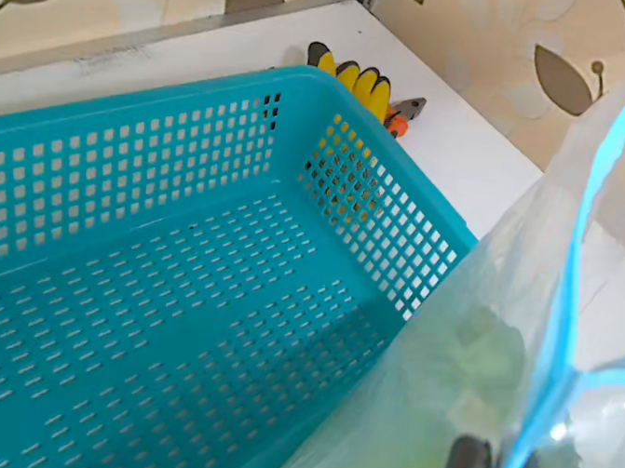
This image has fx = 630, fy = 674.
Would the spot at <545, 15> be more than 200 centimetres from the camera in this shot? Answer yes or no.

No.

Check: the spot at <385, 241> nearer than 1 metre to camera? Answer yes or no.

Yes.

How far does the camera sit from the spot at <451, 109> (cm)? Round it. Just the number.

79

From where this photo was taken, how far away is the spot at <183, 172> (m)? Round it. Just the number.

0.55

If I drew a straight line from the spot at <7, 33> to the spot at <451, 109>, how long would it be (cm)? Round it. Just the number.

46

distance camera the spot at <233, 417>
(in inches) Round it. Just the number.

19

